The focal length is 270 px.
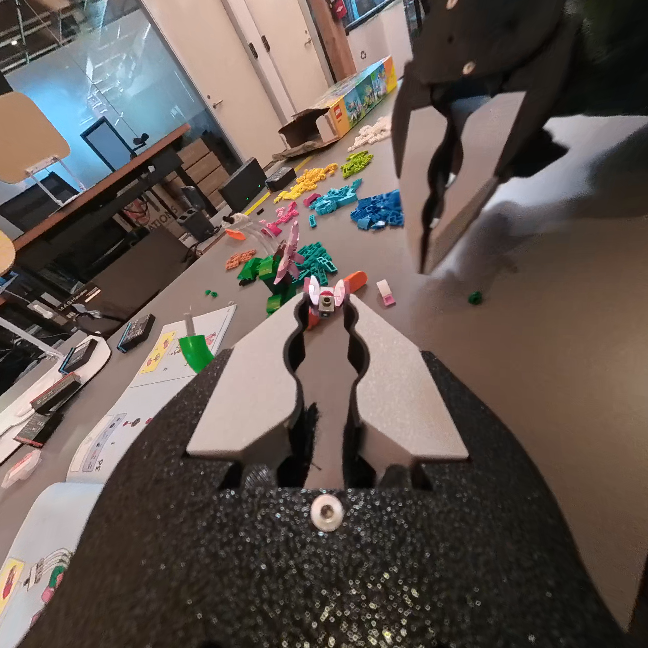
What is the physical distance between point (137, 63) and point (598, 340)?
446.6 centimetres

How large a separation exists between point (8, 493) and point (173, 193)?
4047 mm

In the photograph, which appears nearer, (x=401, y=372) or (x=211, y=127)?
(x=401, y=372)

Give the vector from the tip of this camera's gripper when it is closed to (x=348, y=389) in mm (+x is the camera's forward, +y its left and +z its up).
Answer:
(33, -17, -60)

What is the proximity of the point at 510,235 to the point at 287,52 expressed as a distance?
526.5 centimetres

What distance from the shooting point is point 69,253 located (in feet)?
6.199

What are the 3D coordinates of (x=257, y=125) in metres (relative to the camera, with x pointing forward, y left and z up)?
(3.843, 0.942, 2.803)

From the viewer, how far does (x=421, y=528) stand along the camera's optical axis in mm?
48

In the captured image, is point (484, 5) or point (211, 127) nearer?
point (484, 5)

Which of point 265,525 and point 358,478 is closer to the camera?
point 265,525

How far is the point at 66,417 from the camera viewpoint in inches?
13.29

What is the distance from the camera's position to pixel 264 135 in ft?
12.941

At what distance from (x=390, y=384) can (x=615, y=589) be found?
104 mm

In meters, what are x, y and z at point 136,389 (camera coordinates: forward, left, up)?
(0.301, 0.208, -0.073)

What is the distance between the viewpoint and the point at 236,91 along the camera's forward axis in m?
3.561

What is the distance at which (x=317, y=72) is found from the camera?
13.851 ft

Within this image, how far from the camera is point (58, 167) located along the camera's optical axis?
2.637 metres

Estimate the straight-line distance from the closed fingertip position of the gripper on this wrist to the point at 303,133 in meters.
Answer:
0.705

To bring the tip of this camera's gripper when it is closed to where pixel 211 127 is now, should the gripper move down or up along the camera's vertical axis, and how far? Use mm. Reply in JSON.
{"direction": "up", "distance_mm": 2527}

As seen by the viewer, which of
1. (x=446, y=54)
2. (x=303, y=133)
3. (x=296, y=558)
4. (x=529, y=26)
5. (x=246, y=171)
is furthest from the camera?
(x=303, y=133)

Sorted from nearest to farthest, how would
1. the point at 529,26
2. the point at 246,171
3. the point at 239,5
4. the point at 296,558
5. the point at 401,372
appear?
the point at 296,558
the point at 401,372
the point at 529,26
the point at 246,171
the point at 239,5

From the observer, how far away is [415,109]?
0.574 ft

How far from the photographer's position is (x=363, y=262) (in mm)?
270

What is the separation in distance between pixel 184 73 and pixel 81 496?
445.4 cm

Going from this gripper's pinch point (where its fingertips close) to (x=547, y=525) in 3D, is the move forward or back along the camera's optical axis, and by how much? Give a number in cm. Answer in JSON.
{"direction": "back", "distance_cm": 10.1}

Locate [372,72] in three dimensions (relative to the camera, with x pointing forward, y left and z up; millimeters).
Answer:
(619, -111, 574)

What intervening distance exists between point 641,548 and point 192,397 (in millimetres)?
156
